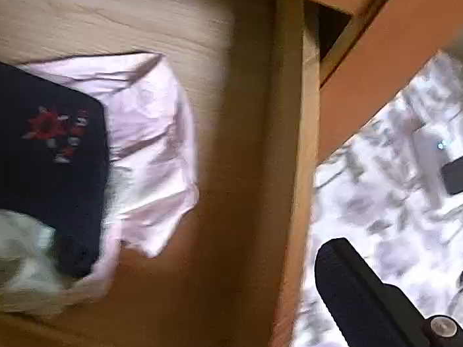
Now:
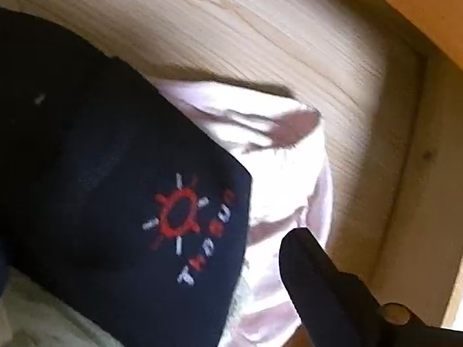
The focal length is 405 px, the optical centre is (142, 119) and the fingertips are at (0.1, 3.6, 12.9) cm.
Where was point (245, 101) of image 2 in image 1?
[107, 64]
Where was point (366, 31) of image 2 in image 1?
out of view
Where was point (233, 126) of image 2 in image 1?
[100, 81]
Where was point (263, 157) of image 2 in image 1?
[123, 94]
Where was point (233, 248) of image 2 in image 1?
[97, 143]
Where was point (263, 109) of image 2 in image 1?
[123, 66]
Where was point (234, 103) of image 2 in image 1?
[99, 68]
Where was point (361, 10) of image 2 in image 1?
out of view
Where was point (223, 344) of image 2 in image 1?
[116, 223]
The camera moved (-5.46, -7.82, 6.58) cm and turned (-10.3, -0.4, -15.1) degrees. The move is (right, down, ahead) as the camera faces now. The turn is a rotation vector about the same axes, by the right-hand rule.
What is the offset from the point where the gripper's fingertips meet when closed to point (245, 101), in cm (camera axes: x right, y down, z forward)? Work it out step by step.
Same point in image 1: (107, 64)
Lens distortion: small
Without the rotation = (107, 64) rotated by (10.3, 0.4, 15.1) degrees = (134, -19)
Disparity in y = -19 − 101 = -120 px
Pixels from centre = -19 − 119 = -138 px
Depth = (focal length × move down − pixels from centre × move ahead) ÷ disparity = (405 × (-7.82) − (-138) × 6.58) ÷ (-120) = (-3167.1 − (-908.04)) ÷ (-120) = -2259.06 ÷ (-120) = 18.8 cm
Right of the camera = (x − centre x) × depth ÷ focal length = (245 − 142) × 18.8 ÷ 405 = 4.8 cm
Down from the camera = (y − centre y) × depth ÷ focal length = (101 − 119) × 18.8 ÷ 405 = -0.8 cm
From the fingertips = (right, down, depth) − fingertips = (4.8, -0.8, 18.8) − (0.1, 3.6, 12.9) = (4.7, -4.4, 5.9) cm
Between the fingers? no
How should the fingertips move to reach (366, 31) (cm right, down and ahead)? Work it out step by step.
Same point in image 1: out of view, so can't triangulate
Depth by eye ≈ 22.7 cm
Right of the camera ≈ 14.3 cm
Down from the camera ≈ -5.6 cm
From the fingertips = (right, down, depth) − fingertips = (14.3, -5.6, 22.7) − (0.1, 3.6, 12.9) = (14.2, -9.2, 9.8) cm
Between the fingers? no
